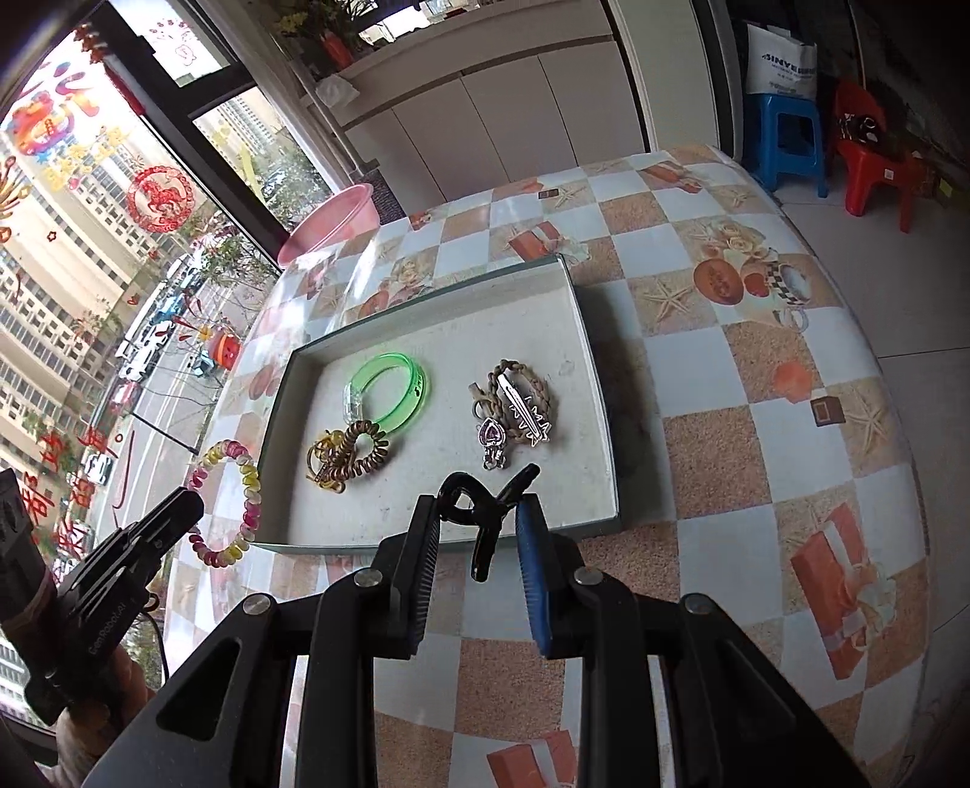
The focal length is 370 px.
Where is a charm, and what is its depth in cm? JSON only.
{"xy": [490, 433], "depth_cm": 24.5}
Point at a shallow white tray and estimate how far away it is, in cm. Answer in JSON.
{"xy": [520, 313], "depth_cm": 30.3}
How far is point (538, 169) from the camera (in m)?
1.257
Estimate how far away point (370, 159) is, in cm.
121.7
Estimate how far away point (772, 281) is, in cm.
21.3
